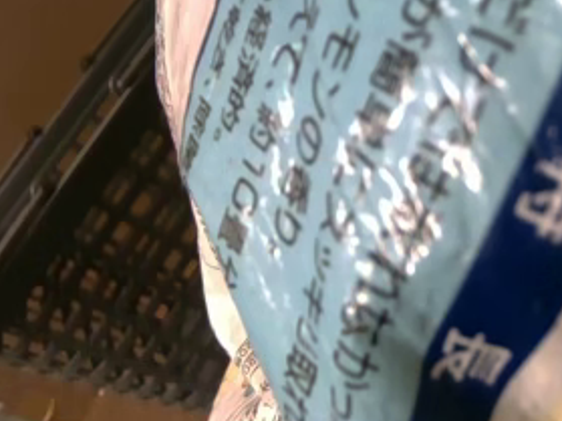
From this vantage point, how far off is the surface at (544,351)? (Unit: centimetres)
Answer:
5.7 centimetres or so.
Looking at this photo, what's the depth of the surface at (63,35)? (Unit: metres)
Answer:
About 0.874 metres from the camera.
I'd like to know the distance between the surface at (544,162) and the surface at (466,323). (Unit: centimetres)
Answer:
They're about 1.7 centimetres apart.
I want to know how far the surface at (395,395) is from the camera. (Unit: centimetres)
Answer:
Somewhere near 6.4 centimetres.
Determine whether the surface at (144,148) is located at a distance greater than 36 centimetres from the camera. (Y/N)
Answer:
Y.
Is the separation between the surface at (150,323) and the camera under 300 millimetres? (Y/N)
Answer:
N.
